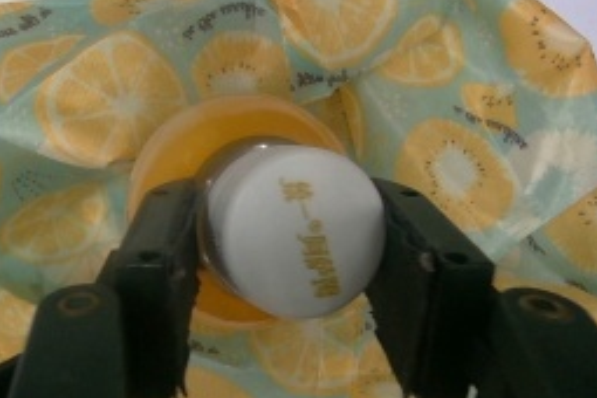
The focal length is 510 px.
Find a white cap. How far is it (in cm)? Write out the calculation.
Location: (293, 202)
Endpoints: (211, 231), (382, 231)
Size in the image = 382 - 211 = 171 px
Actual size ≈ 3.1 cm
Distance = focal length × actual size / size in the image = 510 × 3.1 / 171 = 9.2 cm
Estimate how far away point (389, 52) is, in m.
0.203
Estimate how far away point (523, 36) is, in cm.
19.2
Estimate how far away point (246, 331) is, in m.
0.182
